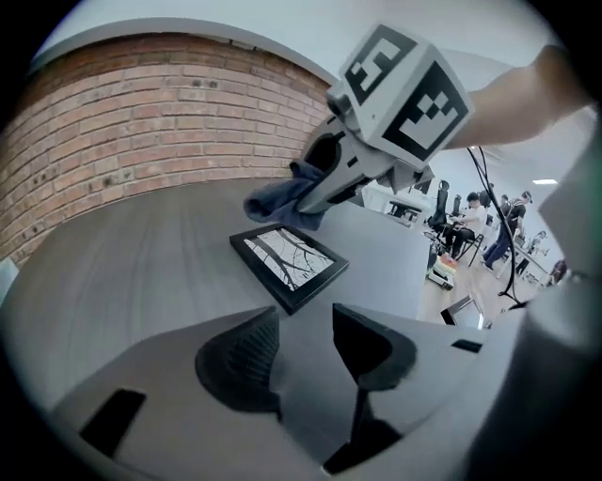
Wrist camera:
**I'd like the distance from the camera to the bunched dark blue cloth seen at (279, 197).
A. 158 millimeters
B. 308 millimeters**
A

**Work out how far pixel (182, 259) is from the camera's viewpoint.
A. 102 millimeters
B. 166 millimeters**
B

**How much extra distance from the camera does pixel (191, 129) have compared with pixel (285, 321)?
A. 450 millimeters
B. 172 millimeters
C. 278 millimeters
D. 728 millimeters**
C

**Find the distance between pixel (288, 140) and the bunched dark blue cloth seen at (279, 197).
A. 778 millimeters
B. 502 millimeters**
A

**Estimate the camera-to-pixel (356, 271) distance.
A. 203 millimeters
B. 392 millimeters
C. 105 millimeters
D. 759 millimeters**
A

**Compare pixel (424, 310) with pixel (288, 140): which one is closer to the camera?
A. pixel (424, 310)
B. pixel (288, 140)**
B

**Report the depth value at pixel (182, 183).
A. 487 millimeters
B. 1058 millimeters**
A

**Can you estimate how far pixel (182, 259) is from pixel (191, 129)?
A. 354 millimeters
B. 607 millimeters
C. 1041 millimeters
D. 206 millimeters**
B

